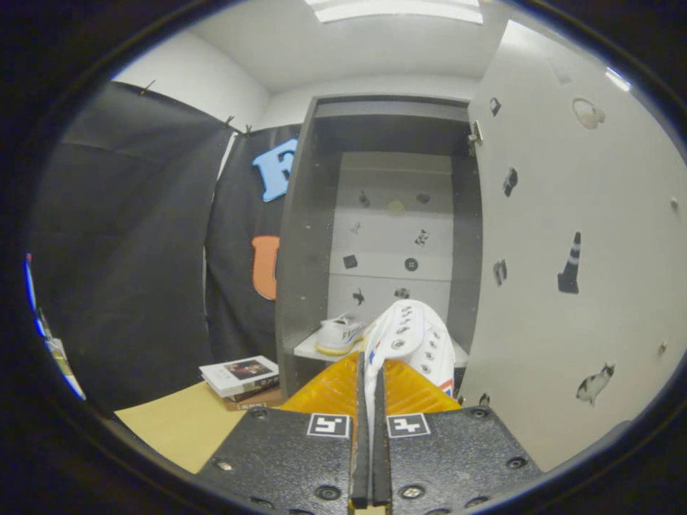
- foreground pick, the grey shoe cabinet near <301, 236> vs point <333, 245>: The grey shoe cabinet near <301, 236>
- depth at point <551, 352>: 130 mm
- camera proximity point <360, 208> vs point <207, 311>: Point <360, 208>
